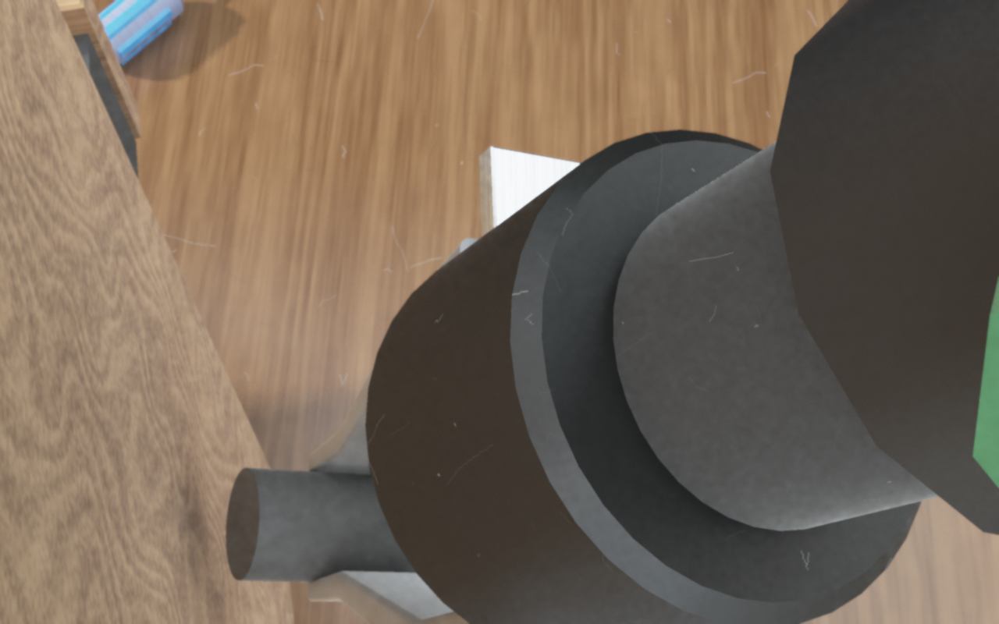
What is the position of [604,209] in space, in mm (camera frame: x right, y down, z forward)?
(15, -15, 201)

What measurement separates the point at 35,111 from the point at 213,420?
0.15 metres

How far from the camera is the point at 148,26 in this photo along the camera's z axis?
60.3cm

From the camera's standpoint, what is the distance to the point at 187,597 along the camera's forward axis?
30.9 centimetres

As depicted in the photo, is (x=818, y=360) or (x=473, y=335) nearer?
(x=818, y=360)

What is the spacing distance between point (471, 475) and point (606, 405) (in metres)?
0.03

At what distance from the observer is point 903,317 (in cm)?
13.4

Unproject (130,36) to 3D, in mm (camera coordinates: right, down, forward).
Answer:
(-159, -119, 599)

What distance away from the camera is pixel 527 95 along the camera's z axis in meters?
0.60

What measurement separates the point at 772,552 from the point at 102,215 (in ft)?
0.53

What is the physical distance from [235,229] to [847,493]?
0.43 m

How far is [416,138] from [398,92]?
2.6 cm

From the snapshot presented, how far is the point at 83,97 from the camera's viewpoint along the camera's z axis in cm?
28.7

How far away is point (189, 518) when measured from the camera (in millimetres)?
327

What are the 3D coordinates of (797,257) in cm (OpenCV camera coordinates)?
(3.1, -0.6, 14.4)

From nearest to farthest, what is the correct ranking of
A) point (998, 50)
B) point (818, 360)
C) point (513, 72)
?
point (998, 50), point (818, 360), point (513, 72)

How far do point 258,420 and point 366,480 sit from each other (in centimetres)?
20.1

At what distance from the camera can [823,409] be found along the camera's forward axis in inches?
6.35

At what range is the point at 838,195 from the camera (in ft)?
0.46

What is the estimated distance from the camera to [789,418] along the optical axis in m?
0.17

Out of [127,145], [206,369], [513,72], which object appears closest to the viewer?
[206,369]

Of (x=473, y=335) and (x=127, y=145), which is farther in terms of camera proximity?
(x=127, y=145)

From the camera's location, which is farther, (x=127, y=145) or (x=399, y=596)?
(x=127, y=145)
